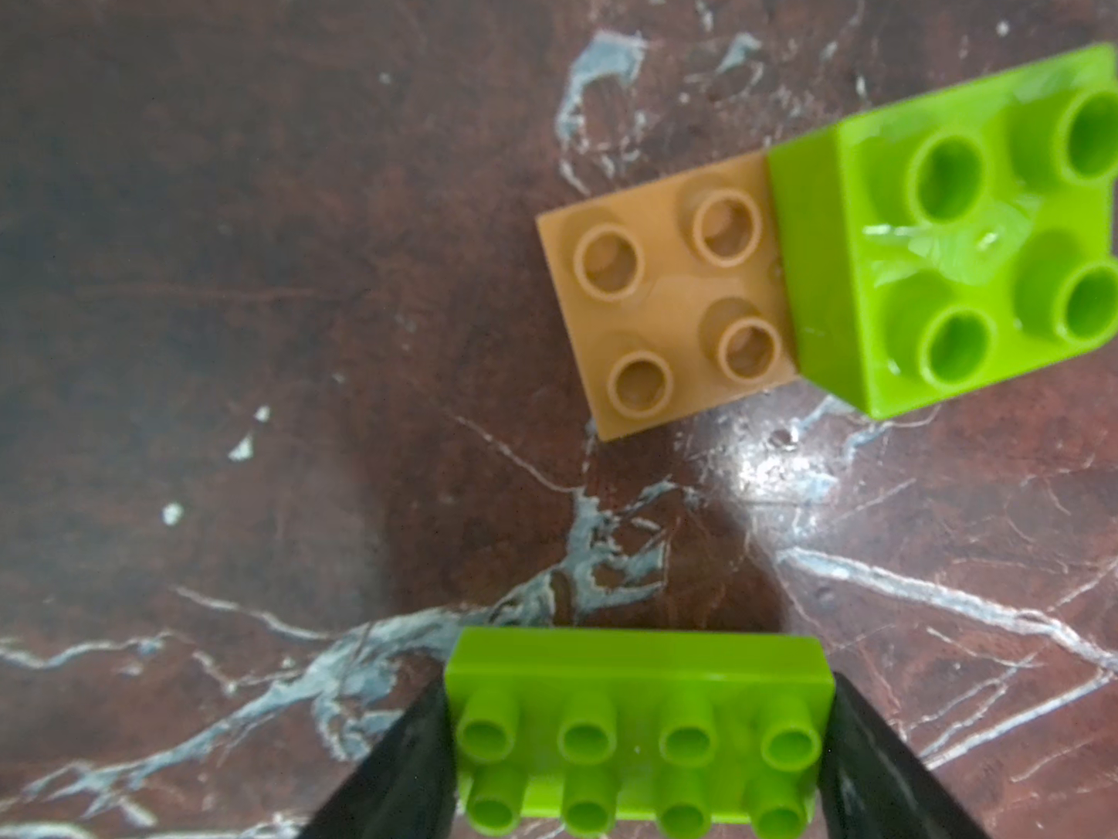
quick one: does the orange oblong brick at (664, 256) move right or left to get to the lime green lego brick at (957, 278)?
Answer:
right
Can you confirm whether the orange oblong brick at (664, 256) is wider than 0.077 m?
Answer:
no
